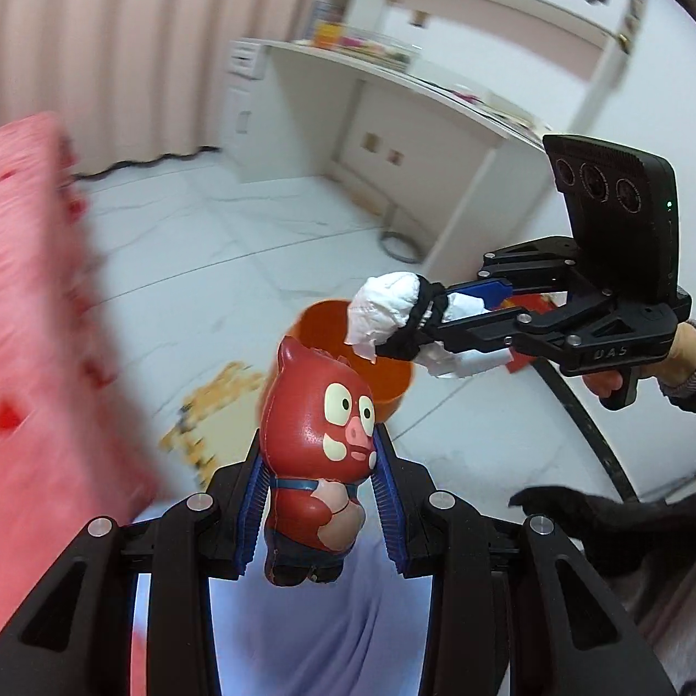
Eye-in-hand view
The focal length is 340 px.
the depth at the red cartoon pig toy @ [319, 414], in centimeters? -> 10 centimeters
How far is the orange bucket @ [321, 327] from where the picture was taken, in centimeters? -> 62 centimeters
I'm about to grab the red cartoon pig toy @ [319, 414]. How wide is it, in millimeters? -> 33 millimeters
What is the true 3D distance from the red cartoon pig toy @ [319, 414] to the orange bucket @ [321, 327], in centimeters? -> 53 centimeters
